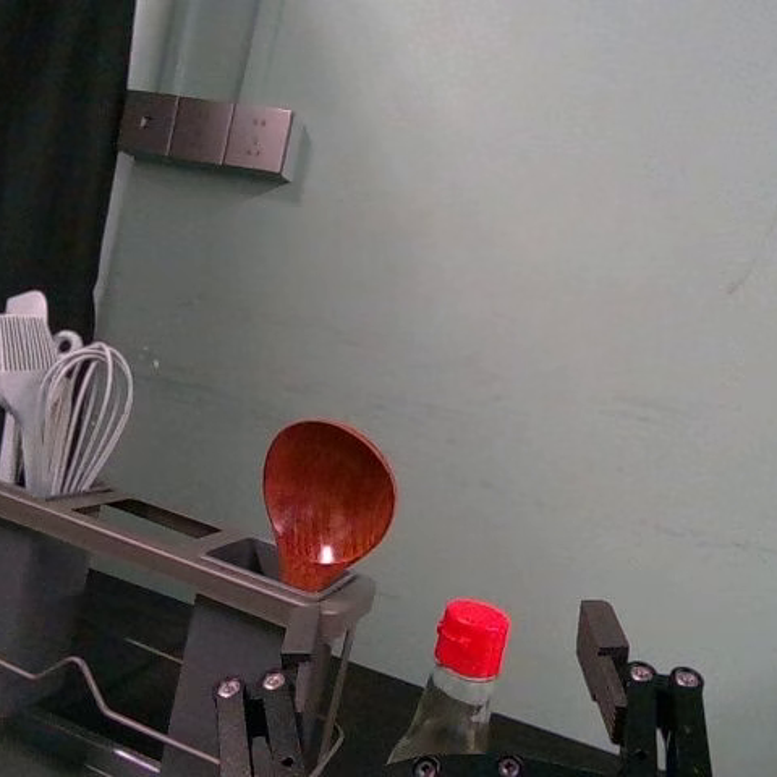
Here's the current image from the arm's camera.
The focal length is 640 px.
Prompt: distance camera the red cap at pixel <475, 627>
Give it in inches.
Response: about 10 in

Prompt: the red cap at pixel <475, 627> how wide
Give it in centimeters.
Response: about 3 cm

